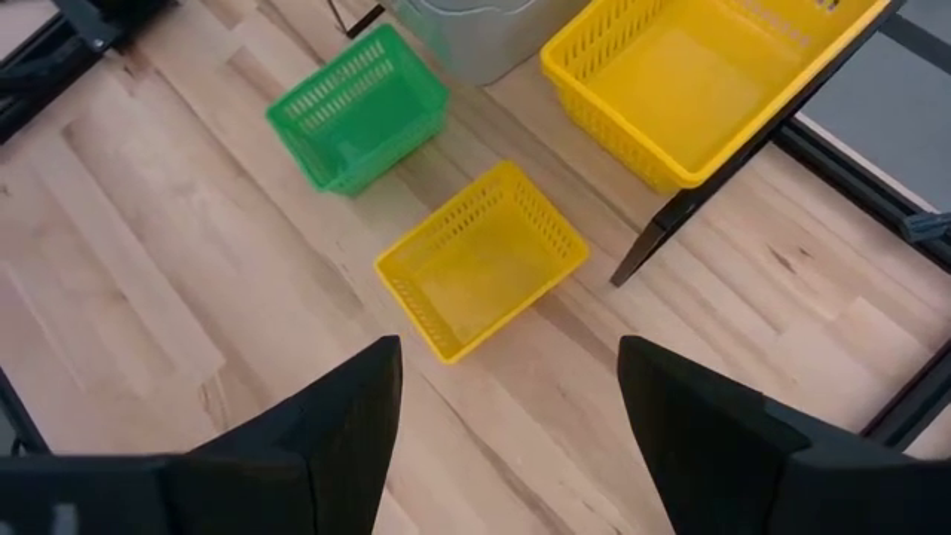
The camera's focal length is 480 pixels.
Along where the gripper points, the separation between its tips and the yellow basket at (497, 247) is 34.8 cm.
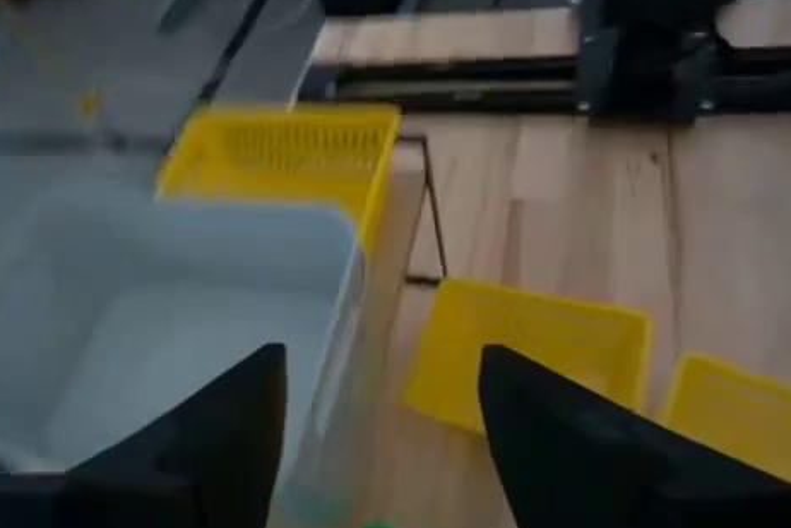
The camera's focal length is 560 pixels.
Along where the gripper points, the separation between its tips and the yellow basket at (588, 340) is 29.2 cm.
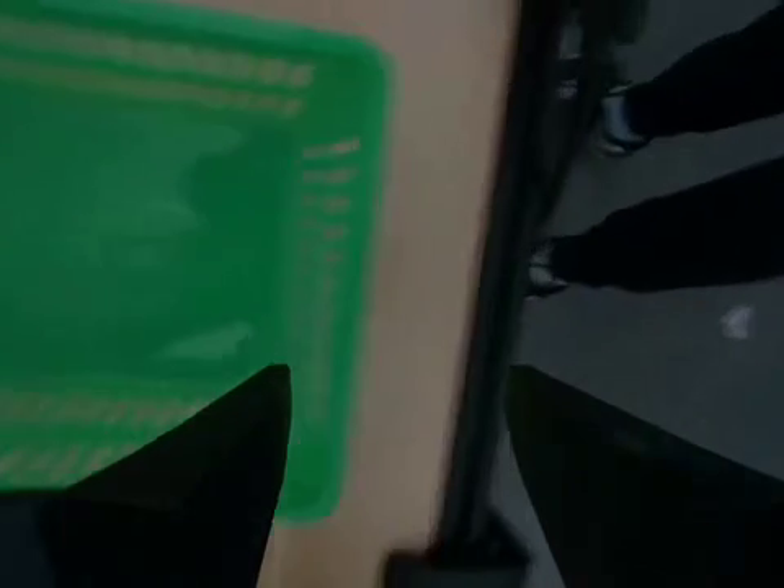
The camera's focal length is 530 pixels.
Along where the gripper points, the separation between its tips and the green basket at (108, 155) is 6.0 cm.
